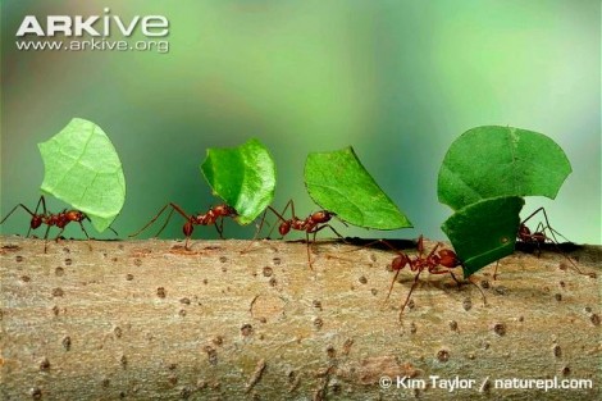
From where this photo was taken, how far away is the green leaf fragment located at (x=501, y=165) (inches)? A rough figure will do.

About 6 in.

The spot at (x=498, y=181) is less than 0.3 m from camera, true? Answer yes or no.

yes

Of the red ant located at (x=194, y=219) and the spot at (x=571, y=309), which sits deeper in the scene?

That would be the red ant located at (x=194, y=219).

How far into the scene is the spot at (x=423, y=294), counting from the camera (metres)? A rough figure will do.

Roughly 0.15 m.

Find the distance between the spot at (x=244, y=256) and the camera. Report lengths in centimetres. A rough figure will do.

That's 16 cm.

